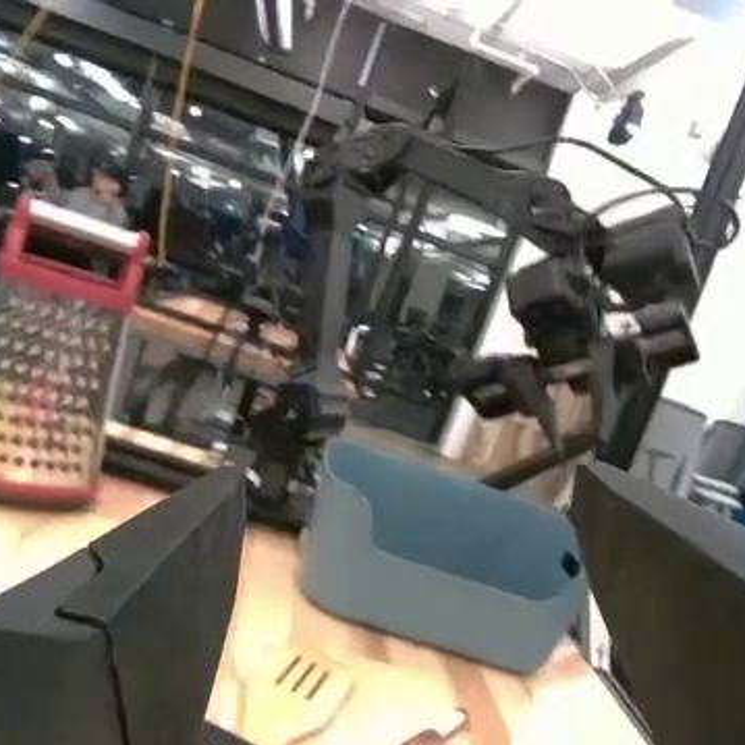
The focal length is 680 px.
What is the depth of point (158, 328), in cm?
197.9
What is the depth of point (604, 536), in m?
0.10
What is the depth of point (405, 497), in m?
0.74
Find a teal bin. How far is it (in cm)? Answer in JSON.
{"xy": [438, 550], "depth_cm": 74.9}
